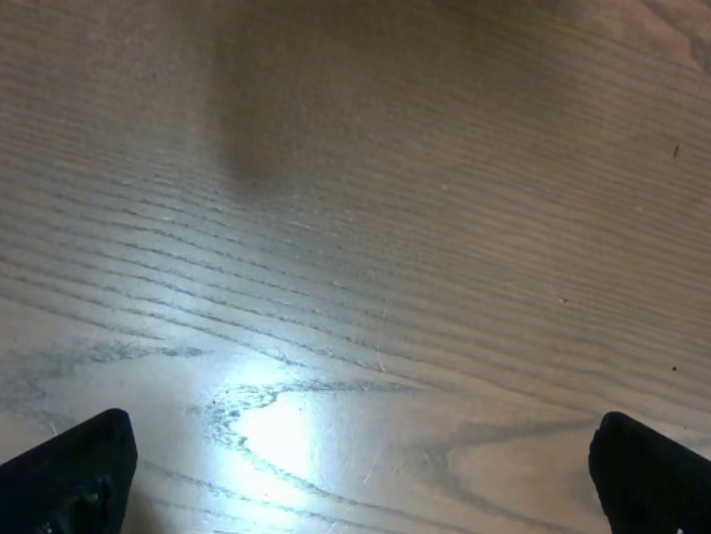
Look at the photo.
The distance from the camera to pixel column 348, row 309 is 8.9in.
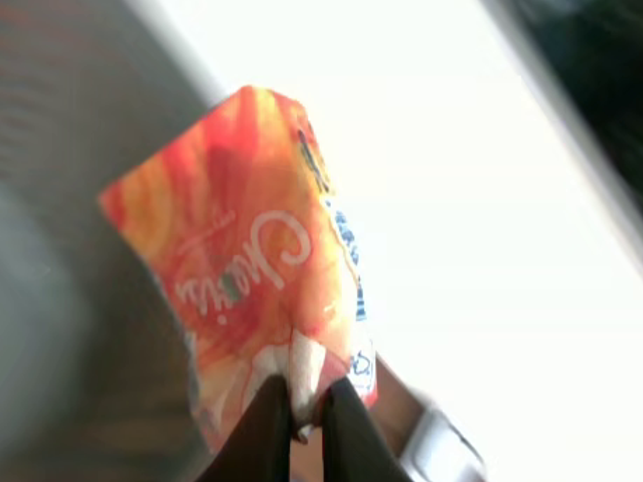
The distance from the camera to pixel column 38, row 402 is 14.2in.
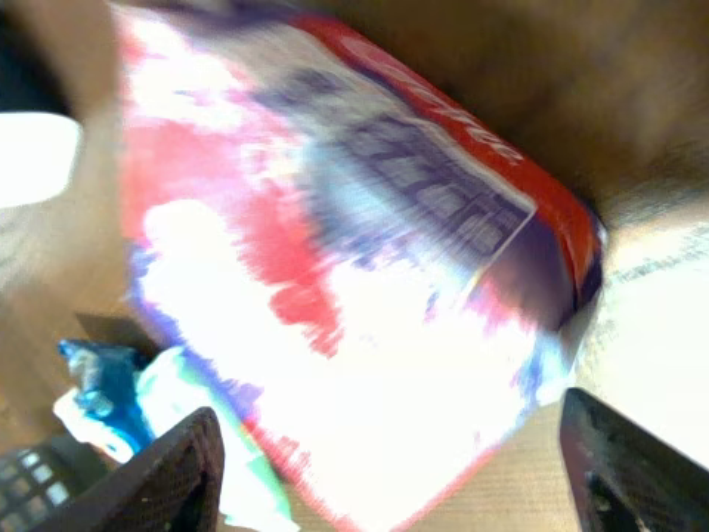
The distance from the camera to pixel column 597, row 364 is 5.4in.
